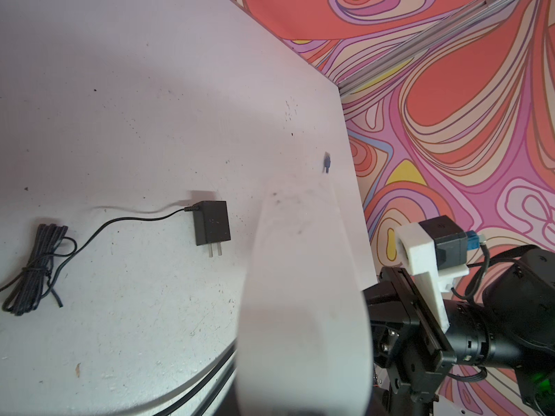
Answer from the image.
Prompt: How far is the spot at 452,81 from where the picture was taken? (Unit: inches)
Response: That's 23.1 in.

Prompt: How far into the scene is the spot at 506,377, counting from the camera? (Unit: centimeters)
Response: It's about 52.8 cm away.

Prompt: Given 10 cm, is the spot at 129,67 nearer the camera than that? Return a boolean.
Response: false

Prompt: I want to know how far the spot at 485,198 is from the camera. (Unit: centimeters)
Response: Approximately 54.2 cm.

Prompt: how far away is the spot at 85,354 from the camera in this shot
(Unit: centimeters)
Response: Somewhere near 21.3 cm.

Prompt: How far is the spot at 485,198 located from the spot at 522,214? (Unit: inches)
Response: roughly 3.1 in

